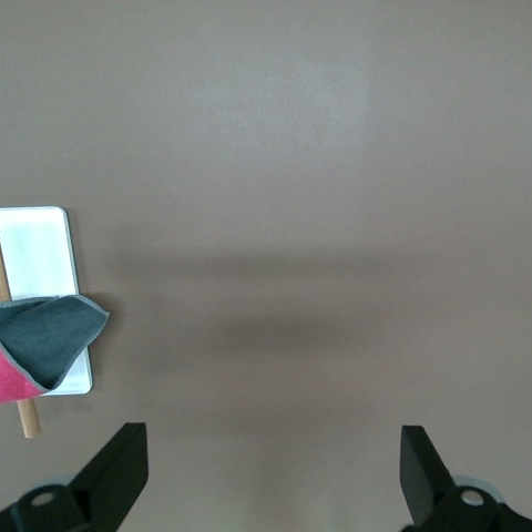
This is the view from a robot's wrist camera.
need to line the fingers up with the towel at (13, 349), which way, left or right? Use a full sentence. Horizontally, the towel is offset from the gripper to the left.
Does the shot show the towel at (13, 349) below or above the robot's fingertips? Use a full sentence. In the shot, the towel at (13, 349) is above the robot's fingertips.
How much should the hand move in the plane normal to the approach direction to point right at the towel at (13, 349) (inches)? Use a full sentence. To center the towel at (13, 349) on the tool axis, the gripper moves 10.8 inches left and 1.5 inches down.
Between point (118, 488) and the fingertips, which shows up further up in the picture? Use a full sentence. The fingertips are further up in the picture.
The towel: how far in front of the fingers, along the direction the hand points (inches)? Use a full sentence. Moving straight along its axis, the tool tip reaches the level of the towel after 9.9 inches.
